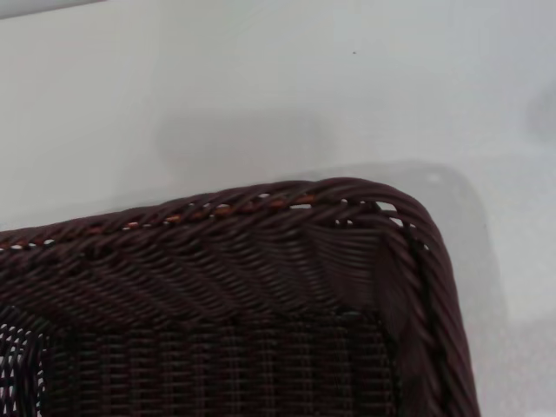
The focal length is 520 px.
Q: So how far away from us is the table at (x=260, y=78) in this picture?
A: 14.0 in
